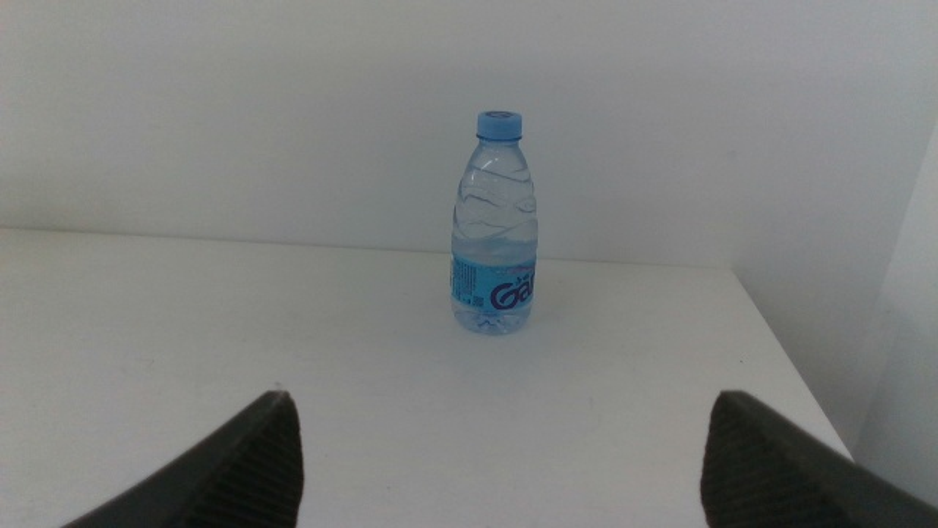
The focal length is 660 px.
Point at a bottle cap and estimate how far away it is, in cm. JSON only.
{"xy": [500, 123], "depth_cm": 46.6}
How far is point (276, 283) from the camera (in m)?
0.583
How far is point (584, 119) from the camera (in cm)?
59.0
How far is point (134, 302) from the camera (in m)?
0.542
